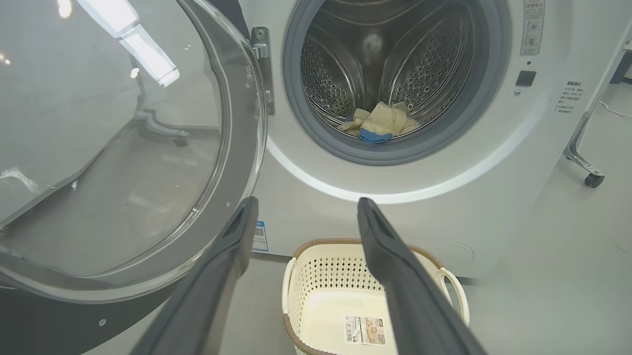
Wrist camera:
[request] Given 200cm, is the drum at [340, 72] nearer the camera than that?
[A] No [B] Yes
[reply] B
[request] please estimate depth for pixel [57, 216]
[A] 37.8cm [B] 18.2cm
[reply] B
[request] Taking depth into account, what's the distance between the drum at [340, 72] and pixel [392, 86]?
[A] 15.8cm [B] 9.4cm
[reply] A
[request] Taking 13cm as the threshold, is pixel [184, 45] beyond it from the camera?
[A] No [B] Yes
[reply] B
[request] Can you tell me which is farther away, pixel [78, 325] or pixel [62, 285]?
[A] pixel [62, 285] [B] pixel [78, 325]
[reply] B
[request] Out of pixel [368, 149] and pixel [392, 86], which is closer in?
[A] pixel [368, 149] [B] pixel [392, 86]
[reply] A
